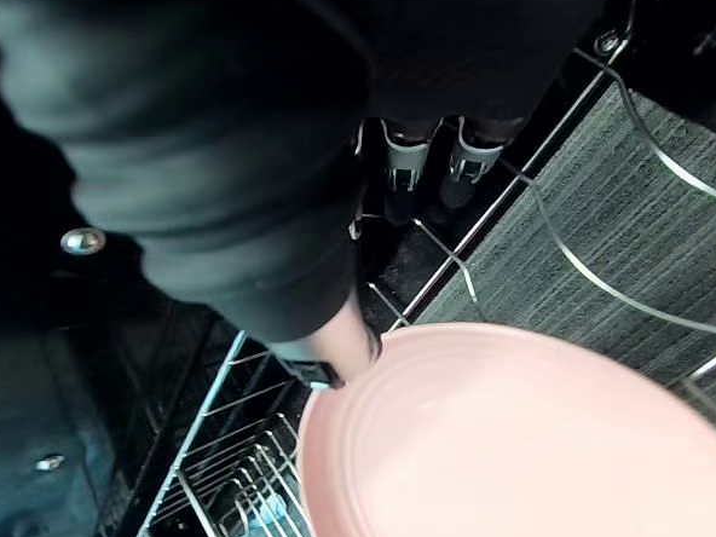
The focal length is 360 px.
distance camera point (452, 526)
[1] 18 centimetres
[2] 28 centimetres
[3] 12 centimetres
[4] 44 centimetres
1
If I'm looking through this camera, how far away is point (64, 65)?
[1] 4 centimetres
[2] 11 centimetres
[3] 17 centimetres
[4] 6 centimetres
1
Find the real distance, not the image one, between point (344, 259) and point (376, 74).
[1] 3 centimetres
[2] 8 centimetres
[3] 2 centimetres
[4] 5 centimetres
1
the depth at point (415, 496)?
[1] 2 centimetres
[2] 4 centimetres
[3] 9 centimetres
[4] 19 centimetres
4
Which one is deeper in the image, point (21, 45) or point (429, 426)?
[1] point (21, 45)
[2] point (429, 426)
2
